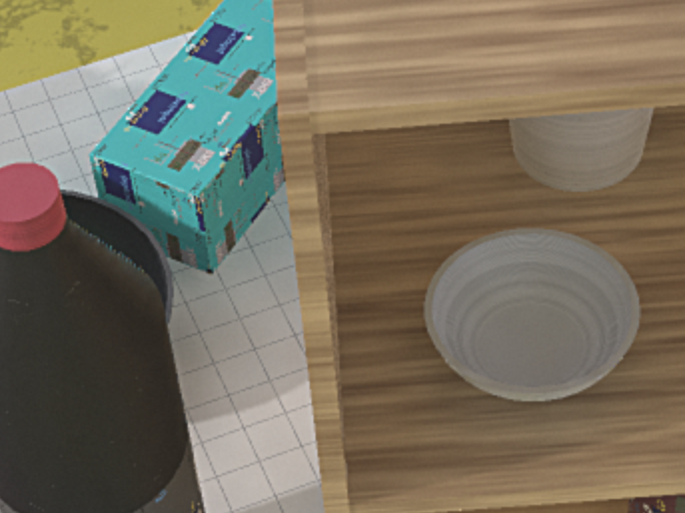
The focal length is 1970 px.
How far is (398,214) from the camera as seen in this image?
2.734 feet

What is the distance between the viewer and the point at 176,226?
108.6 centimetres

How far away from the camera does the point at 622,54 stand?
59.1 centimetres

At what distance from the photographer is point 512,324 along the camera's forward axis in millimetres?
785

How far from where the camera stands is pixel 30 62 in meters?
2.23

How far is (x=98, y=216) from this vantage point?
42.83 inches

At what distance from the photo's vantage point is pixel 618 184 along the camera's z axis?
2.747ft
